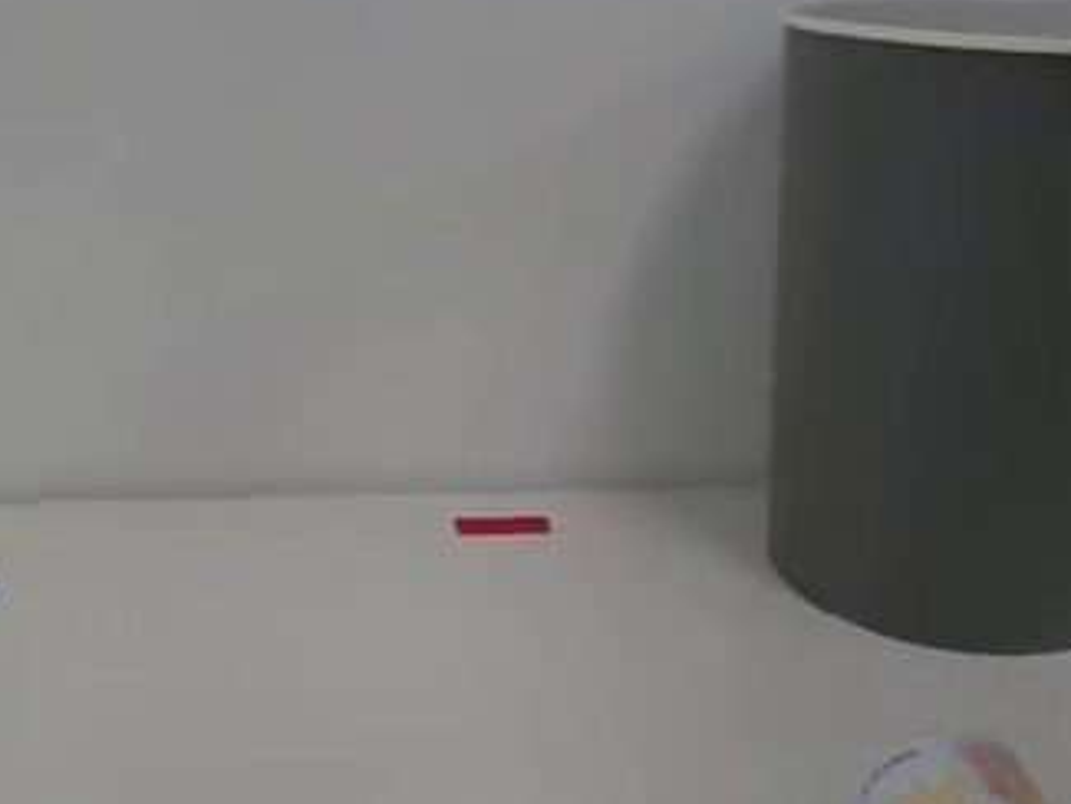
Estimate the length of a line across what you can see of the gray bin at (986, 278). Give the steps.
Physical size ≈ 28.3 cm
Edges: (974, 650), (998, 2)
Apparent size = √((998 − 974)² + (650 − 2)²) = 648 px
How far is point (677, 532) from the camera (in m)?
0.627
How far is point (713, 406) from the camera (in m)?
0.654
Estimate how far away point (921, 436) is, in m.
0.485
